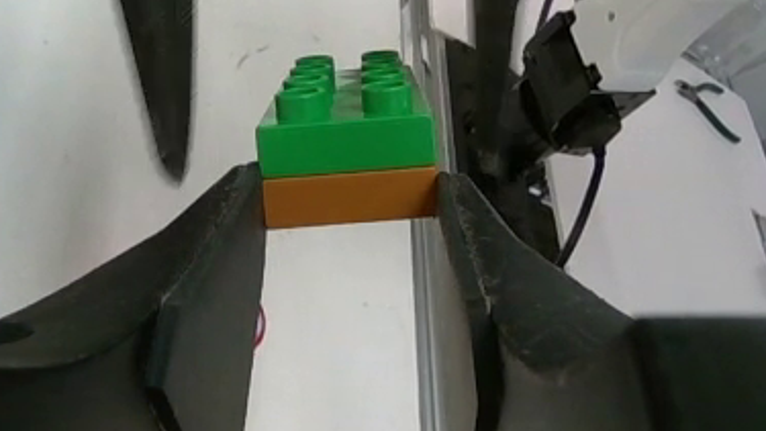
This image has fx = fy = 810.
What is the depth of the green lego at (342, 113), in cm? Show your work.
Real size ≈ 3.0 cm
Edge pixels: (263, 119), (428, 107)
Size in pixels = √((428 − 263)² + (119 − 107)²) = 165 px
Depth = focal length × real size ÷ size in pixels = 810 × 3.0 ÷ 165 = 14.7 cm
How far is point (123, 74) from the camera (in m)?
0.469
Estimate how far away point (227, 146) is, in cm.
49.1
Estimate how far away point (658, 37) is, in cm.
49.9
